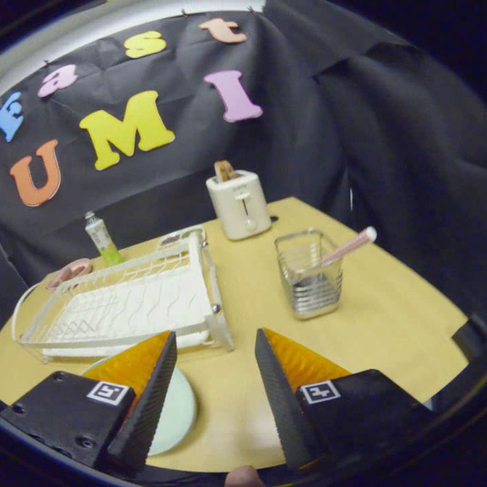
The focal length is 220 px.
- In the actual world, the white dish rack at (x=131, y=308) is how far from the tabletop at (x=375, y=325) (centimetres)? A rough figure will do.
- Around 42 centimetres
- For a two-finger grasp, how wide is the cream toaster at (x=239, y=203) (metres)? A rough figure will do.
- Around 0.13 metres
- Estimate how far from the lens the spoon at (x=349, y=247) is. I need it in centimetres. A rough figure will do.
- Around 20 centimetres
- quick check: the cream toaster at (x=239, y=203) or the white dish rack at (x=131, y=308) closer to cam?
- The white dish rack
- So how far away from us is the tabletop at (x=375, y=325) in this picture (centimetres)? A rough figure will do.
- Around 21 centimetres
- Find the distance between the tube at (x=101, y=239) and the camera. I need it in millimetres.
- Around 596 millimetres
